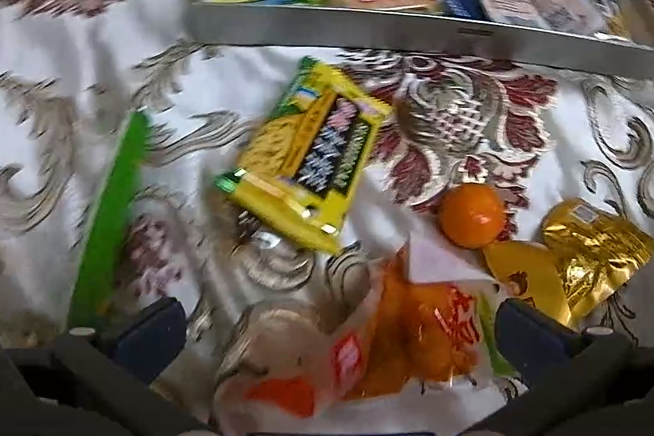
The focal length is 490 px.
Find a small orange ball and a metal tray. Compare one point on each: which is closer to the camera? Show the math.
Small orange ball: pixel (472, 216), depth ≈ 24.2 cm
Metal tray: pixel (429, 39), depth ≈ 30.6 cm
Compare the depths: 24.2 < 30.6
Answer: small orange ball
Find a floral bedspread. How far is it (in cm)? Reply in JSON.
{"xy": [11, 59], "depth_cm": 26.0}
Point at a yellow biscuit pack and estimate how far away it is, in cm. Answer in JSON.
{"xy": [311, 157], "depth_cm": 21.9}
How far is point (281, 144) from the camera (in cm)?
21.4
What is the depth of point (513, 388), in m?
0.20
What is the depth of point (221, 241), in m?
0.20
